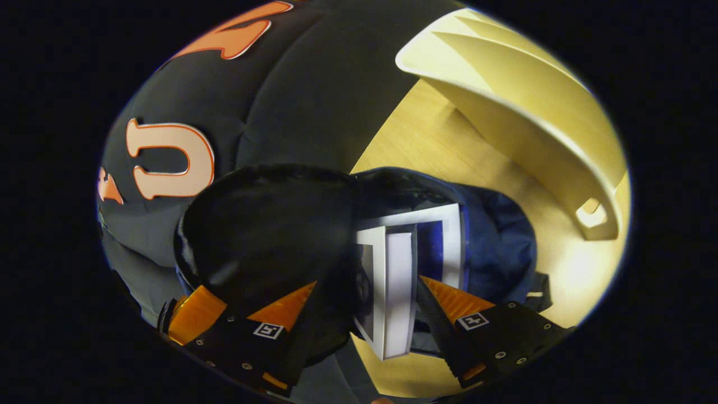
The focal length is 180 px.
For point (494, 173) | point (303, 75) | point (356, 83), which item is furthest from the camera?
point (356, 83)

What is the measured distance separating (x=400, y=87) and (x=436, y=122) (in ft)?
0.610

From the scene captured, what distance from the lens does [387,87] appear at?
0.360 m

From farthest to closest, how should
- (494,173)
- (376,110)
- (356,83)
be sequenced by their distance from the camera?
1. (376,110)
2. (356,83)
3. (494,173)

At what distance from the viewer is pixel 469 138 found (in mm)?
236

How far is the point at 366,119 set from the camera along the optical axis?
41.4 cm

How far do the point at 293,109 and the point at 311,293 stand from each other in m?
0.378

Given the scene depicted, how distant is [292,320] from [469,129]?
13.77 inches

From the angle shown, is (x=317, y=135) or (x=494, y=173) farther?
(x=317, y=135)

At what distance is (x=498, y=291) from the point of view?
13.9 cm

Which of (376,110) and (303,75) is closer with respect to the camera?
(303,75)

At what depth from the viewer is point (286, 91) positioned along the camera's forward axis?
275 millimetres

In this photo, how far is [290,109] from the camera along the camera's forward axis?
31.1cm

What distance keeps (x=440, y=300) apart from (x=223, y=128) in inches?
17.53

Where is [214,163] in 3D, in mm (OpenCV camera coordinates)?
(-333, -114, 304)

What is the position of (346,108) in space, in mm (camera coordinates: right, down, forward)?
(-29, -263, 367)

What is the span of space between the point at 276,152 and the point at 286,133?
57 millimetres

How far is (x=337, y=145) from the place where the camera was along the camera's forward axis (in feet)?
1.434

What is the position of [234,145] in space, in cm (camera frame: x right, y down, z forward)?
(-27.3, -15.1, 30.3)

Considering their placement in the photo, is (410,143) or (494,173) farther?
(410,143)

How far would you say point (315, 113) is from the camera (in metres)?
0.345

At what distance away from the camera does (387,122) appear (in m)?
0.426

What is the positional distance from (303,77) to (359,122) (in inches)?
7.74
